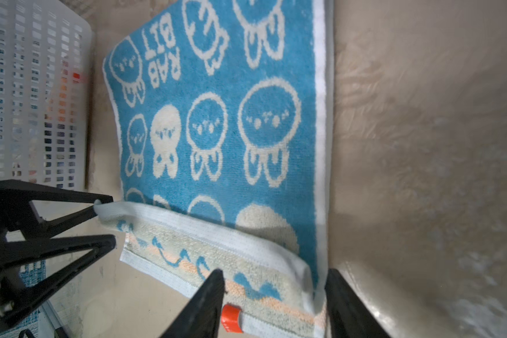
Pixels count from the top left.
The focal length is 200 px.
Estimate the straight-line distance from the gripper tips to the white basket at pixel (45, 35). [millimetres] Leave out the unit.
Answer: 405
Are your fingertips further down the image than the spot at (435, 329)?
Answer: no
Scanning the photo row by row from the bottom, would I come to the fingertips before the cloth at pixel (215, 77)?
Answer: yes
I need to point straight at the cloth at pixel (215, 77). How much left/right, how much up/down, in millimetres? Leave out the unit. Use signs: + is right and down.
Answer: [-44, -80]
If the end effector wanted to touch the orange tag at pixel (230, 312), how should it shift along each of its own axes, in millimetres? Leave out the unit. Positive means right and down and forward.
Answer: [-32, 68, 26]
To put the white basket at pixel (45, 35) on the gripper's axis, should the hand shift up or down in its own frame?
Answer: up
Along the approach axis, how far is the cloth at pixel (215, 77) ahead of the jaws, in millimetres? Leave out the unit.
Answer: 105
